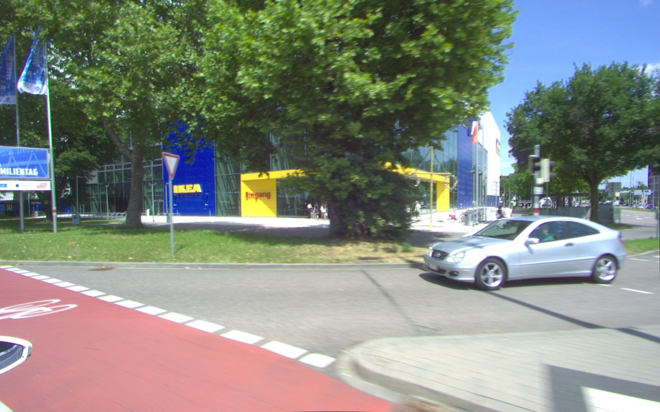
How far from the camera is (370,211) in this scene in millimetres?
12392

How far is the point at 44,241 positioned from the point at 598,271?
1723 cm

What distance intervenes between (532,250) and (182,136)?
644 inches

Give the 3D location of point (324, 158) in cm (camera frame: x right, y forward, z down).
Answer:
(-20, 1096, -167)

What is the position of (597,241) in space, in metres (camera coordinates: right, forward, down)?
(5.57, 7.03, 0.59)

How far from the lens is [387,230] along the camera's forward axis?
1322cm

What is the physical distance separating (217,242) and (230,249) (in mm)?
1605

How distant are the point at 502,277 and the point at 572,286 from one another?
1.65 metres

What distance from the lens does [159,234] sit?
15584 mm

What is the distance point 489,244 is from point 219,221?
3238cm

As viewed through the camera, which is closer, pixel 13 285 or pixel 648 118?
pixel 13 285

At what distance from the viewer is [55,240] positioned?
43.1 feet

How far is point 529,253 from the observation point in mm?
6684

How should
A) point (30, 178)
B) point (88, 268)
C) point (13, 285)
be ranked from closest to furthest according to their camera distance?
point (13, 285) → point (88, 268) → point (30, 178)

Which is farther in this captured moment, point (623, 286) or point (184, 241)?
point (184, 241)

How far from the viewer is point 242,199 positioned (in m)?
41.5

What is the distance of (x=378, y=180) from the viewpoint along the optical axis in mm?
11435

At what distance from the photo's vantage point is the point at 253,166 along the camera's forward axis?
49.6 feet

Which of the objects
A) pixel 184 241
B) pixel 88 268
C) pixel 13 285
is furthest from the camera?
pixel 184 241

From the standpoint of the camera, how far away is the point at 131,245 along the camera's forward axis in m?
11.5

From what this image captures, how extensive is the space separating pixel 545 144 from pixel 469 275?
21453 mm

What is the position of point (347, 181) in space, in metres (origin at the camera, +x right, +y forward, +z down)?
(0.56, 11.20, -0.98)

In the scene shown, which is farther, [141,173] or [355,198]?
[141,173]
